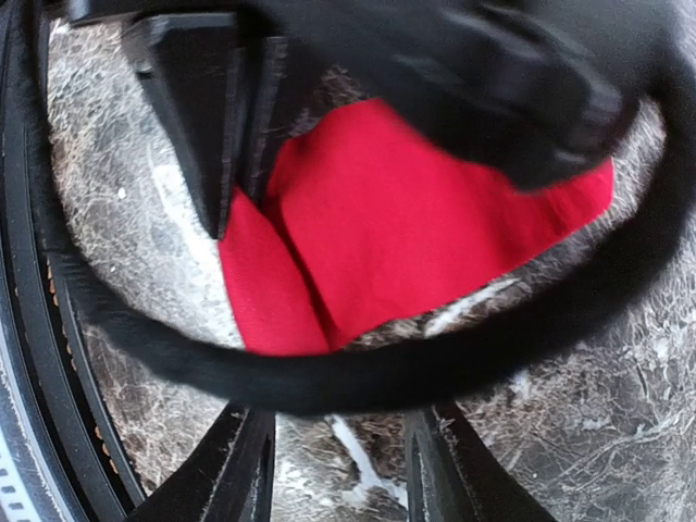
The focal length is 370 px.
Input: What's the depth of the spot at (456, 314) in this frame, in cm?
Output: About 13.3 cm.
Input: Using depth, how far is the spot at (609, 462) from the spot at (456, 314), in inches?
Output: Somewhere around 4.2 in.
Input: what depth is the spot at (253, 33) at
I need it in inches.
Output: Roughly 3.3 in from the viewpoint.
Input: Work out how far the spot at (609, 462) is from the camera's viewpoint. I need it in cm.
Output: Somewhere near 12.1 cm.
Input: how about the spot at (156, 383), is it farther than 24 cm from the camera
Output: No.
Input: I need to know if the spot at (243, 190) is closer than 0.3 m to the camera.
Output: Yes.
